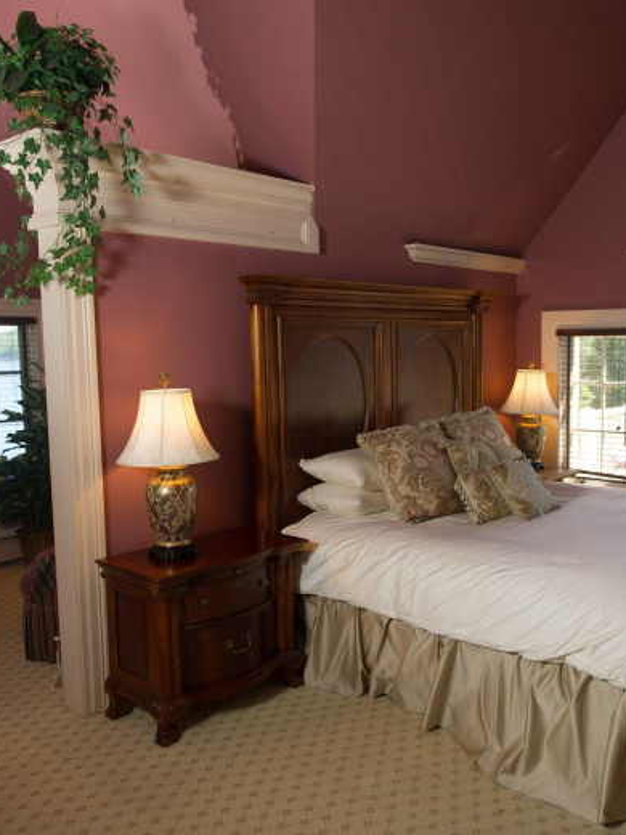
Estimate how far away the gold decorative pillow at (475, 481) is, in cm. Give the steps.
Opposite edges: (470, 439), (488, 522)
Physical span: about 37.7 cm
Span in the image = sqrt((488 - 470)^2 + (522 - 439)^2) = 85 px
Focal length: about 810 px
Distance = focal length * physical span / span in the image = 810 * 37.7 / 85 = 359.3 cm
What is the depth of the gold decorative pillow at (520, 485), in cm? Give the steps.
Opposite edges: (502, 462), (539, 517)
Physical span: about 29.6 cm
Span in the image = sqrt((539 - 502)^2 + (517 - 462)^2) = 66 px
Distance = focal length * physical span / span in the image = 810 * 29.6 / 66 = 363.3 cm
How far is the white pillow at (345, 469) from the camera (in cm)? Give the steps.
Opposite edges: (299, 463), (381, 477)
Physical span: about 38.6 cm
Span in the image = sqrt((381 - 299)^2 + (477 - 463)^2) = 83 px
Distance = focal length * physical span / span in the image = 810 * 38.6 / 83 = 376.7 cm
